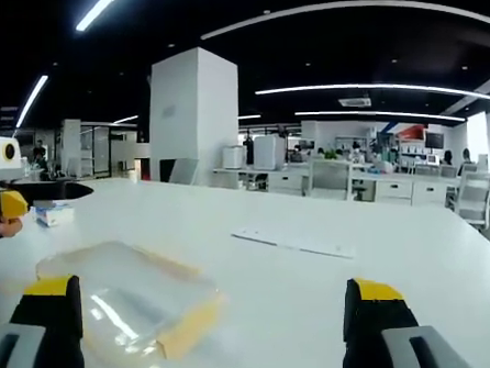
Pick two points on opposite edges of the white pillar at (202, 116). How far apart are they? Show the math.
Physical size ≈ 148.8 cm
Endpoints: (149, 116), (237, 116)
Size in pixels = 237 - 149 = 88 px
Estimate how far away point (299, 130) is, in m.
5.722
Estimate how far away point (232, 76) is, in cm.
381.2
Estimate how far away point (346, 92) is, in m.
4.991
